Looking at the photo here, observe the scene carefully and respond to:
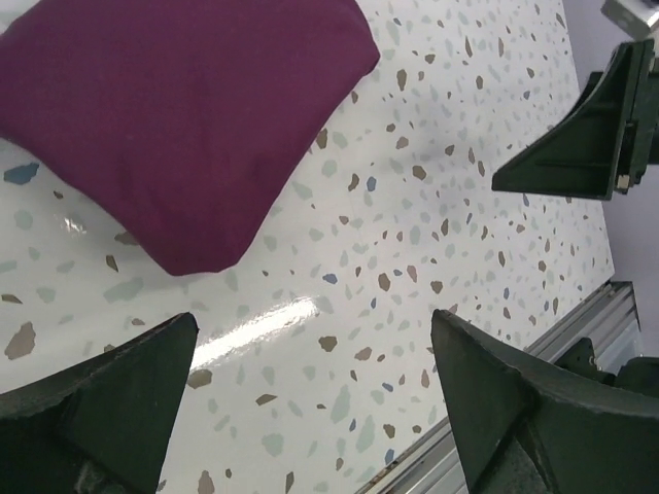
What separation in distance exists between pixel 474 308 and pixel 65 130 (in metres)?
0.435

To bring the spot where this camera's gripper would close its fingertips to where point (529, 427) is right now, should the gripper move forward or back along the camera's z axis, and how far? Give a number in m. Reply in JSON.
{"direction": "back", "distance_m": 0.070}

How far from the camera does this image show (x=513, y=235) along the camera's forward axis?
539 mm

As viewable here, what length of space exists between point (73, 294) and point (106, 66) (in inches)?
5.62

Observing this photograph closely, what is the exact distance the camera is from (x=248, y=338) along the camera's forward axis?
1.058 ft

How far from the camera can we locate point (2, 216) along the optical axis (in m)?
0.239

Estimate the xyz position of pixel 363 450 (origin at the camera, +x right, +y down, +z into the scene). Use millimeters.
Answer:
(27, 192, 383)

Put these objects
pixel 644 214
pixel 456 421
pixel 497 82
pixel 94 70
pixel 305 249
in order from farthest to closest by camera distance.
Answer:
pixel 644 214 > pixel 497 82 > pixel 305 249 > pixel 94 70 > pixel 456 421

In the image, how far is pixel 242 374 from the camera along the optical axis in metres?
0.318

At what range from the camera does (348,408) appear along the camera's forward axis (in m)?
0.374

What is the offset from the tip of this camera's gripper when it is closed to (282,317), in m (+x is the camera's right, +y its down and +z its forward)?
(-0.037, 0.032, 0.192)

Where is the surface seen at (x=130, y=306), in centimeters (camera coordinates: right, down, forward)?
(-14.2, 3.9, 27.5)

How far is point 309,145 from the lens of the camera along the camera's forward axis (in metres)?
0.310

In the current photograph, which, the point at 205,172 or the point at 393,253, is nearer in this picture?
the point at 205,172

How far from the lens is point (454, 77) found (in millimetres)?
487

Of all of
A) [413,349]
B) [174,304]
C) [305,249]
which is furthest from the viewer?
[413,349]

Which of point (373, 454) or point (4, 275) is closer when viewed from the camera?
point (4, 275)

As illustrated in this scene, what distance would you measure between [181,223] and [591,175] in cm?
28.3

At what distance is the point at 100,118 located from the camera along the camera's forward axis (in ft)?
0.741

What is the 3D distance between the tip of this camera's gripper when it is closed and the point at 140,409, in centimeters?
6.4

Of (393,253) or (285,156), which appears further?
(393,253)

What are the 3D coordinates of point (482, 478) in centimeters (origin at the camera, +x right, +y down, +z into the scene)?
(3.8, 5.8, 10.2)

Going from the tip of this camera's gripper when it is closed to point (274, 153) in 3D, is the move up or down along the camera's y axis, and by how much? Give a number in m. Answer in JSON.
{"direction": "up", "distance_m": 0.093}

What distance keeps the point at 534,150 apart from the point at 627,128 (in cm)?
5.9

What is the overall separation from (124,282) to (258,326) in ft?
0.350

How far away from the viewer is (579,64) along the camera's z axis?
67.6 centimetres

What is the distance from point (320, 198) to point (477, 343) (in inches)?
10.79
